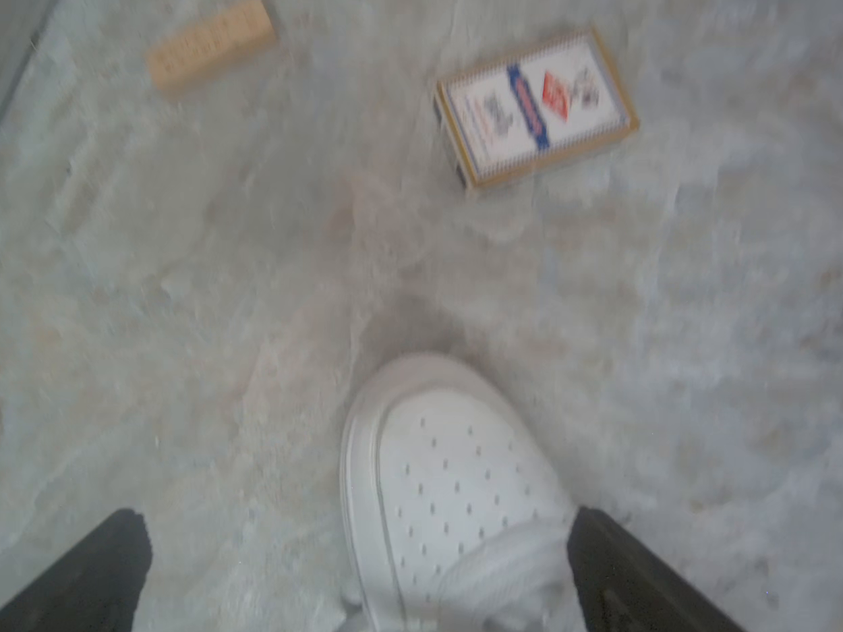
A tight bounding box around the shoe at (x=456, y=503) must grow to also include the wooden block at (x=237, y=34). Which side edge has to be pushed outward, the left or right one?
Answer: Left
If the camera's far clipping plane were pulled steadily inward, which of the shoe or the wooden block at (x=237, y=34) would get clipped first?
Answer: The wooden block
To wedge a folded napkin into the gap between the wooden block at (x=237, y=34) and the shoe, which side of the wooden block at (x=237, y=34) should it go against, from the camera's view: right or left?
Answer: Right
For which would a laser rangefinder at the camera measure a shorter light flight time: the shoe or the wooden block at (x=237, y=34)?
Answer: The shoe
